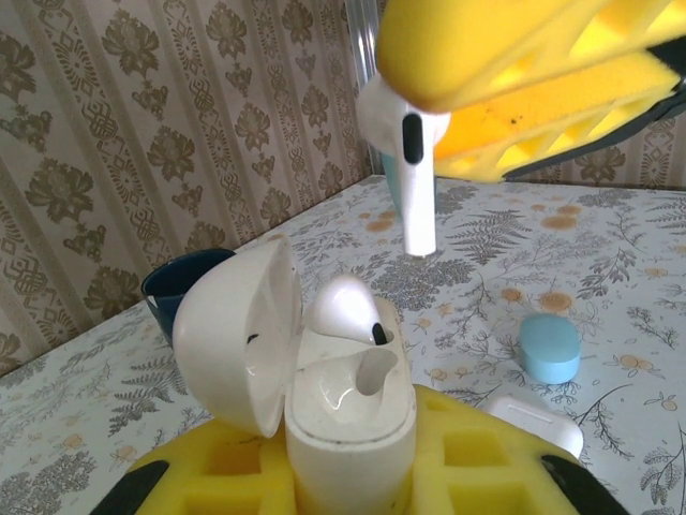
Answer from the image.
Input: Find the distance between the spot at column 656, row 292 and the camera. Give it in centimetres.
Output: 37.0 cm
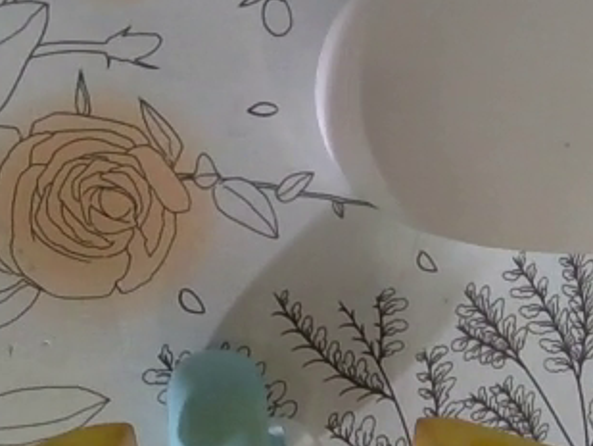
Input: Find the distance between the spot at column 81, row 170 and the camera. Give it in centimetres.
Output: 10.3 cm
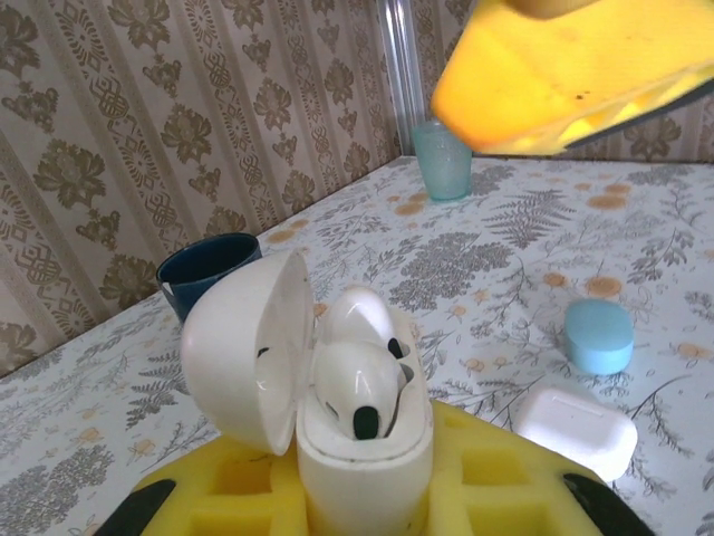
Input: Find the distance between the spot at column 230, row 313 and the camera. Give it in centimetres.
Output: 6.1 cm
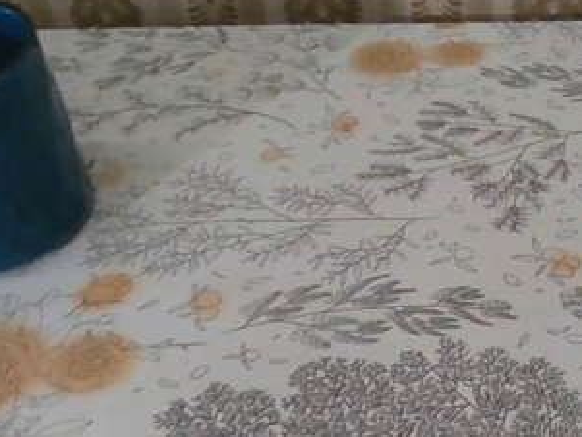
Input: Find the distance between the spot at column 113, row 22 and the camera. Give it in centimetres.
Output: 52.5 cm
